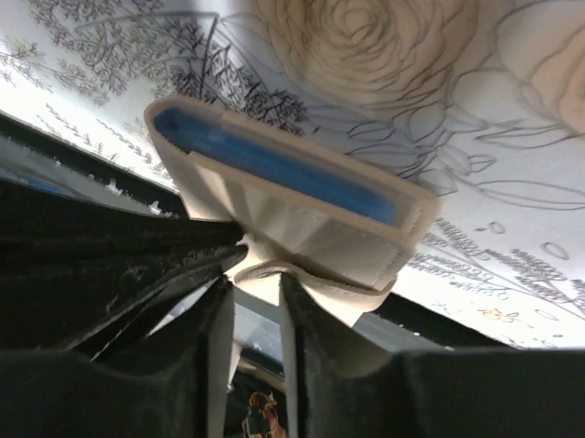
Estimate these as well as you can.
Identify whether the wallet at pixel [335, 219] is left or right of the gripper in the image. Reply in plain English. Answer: In the photo, the wallet at pixel [335, 219] is found to the right of the gripper.
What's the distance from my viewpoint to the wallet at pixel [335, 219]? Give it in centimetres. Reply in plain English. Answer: The range from the camera to the wallet at pixel [335, 219] is 9.6cm.
